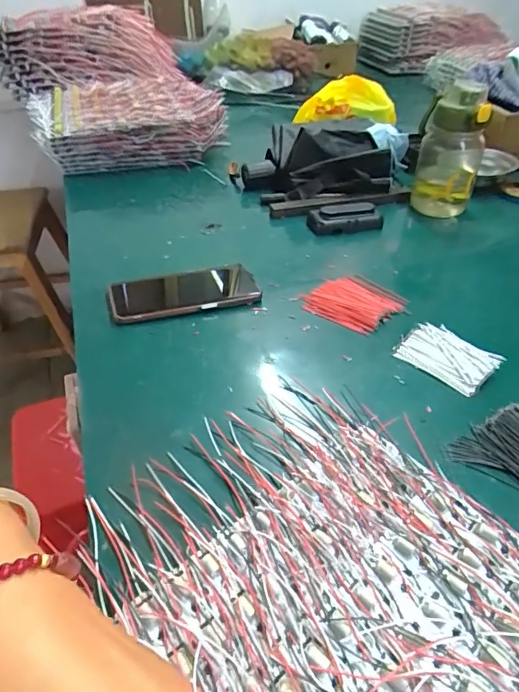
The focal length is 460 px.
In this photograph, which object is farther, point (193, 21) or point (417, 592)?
point (193, 21)

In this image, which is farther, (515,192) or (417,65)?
(417,65)

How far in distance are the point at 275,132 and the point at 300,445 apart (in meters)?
0.598

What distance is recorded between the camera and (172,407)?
15.85 inches

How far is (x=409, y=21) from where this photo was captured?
3.738 ft

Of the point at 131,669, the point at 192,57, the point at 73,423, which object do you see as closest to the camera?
the point at 131,669

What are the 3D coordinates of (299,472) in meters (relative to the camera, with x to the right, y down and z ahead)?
(0.030, 0.097, 0.344)

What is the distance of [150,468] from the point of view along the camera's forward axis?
345 mm

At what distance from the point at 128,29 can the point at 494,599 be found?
122.6cm

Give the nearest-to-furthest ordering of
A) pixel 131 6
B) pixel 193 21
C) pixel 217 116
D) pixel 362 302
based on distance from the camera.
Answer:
pixel 362 302, pixel 217 116, pixel 131 6, pixel 193 21

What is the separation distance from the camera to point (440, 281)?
2.227ft

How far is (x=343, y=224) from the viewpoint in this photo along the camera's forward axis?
65.5 cm

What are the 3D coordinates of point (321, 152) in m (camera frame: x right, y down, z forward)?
(0.095, -0.294, 0.715)

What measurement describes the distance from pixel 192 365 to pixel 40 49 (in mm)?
979

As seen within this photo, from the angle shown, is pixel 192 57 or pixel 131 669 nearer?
pixel 131 669

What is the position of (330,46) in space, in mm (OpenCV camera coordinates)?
(181, -761, 1207)

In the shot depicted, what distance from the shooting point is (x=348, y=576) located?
0.278m

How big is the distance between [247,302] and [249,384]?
0.131 meters

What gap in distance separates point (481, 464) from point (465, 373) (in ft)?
0.323

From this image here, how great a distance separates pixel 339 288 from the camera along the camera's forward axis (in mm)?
531

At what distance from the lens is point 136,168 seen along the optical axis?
83.7 centimetres

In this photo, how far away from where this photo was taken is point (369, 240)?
2.177ft

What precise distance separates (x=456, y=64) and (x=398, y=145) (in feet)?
1.965
